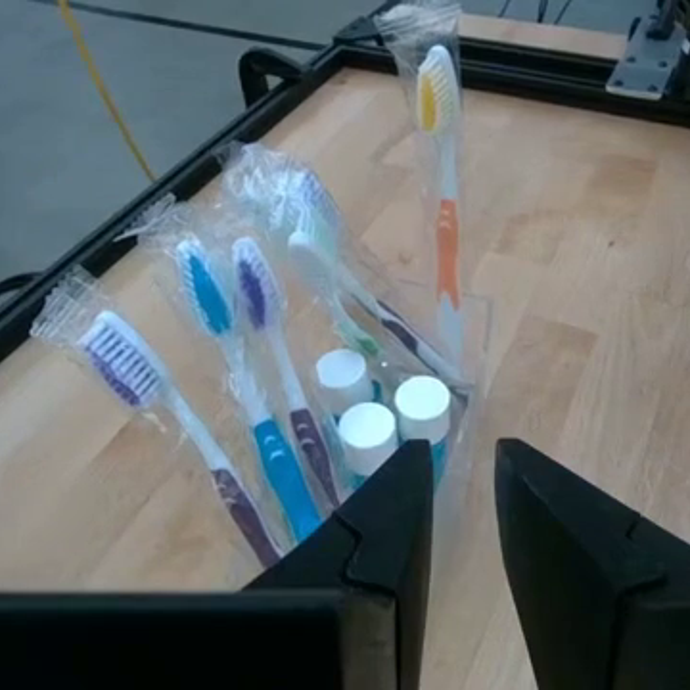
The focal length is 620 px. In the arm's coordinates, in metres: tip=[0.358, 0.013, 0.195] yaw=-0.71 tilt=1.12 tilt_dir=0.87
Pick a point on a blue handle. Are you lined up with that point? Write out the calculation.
Blue handle: at (282, 470)
Going straight down, the gripper lands: below the image
Offset right in the image ≈ -0.052 m
Offset up in the image ≈ 0.058 m
Image right, in the arm's axes = (cos(yaw), sin(yaw)) = (cos(-0.71), sin(-0.71)) = (0.758, -0.652)
Image up, in the arm's axes = (-sin(yaw), cos(yaw)) = (0.652, 0.758)
Move = offset right × image right + offset up × image up = -0.052 × (0.758, -0.652) + 0.058 × (0.652, 0.758) = (-0.002, 0.078) m
Goal = tip + move = (0.358, 0.013) + (-0.002, 0.078) = (0.356, 0.091) m
Distance to move = √((-0.002)² + 0.078²) = 0.078 m
Lined up (within 0.02 m)? 0.078 ≥ 0.02, so no
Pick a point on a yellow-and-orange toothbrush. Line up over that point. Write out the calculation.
Yellow-and-orange toothbrush: at (439, 98)
Going straight down, the gripper lands: below the image
Offset right in the image ≈ 0.004 m
Offset up in the image ≈ 0.164 m
Image right, in the arm's axes = (cos(yaw), sin(yaw)) = (cos(-0.71), sin(-0.71)) = (0.758, -0.652)
Image up, in the arm's axes = (-sin(yaw), cos(yaw)) = (0.652, 0.758)
Move = offset right × image right + offset up × image up = 0.004 × (0.758, -0.652) + 0.164 × (0.652, 0.758) = (0.110, 0.122) m
Goal = tip + move = (0.358, 0.013) + (0.110, 0.122) = (0.468, 0.135) m
Distance to move = √(0.110² + 0.122²) = 0.164 m
Lined up already (within 0.02 m)? 0.164 ≥ 0.02, so no
